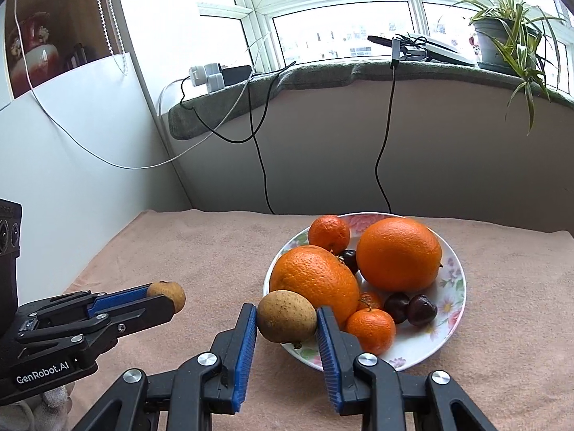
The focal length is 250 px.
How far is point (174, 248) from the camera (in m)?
0.36
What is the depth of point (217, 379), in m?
0.07
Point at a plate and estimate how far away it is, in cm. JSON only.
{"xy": [450, 330], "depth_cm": 14.1}
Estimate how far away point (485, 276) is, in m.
0.19
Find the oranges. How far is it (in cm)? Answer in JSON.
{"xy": [315, 280], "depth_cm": 16.2}
